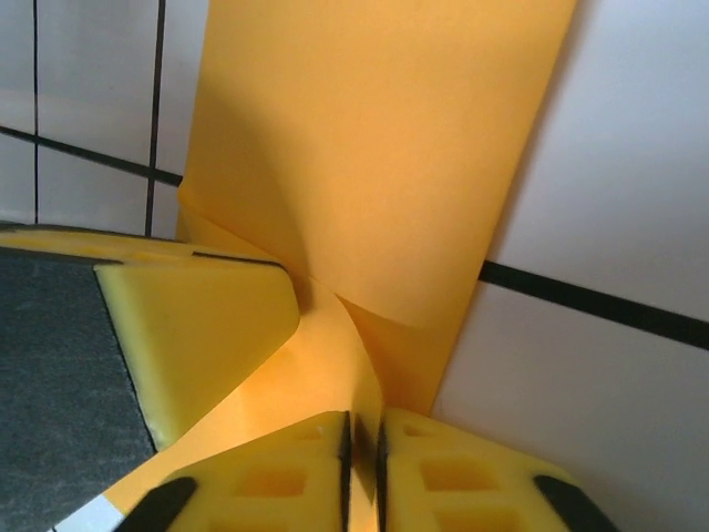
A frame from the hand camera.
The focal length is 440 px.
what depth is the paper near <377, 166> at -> 91 millimeters
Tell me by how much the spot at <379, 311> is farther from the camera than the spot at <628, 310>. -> 26 millimeters
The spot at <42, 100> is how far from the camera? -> 189 millimeters
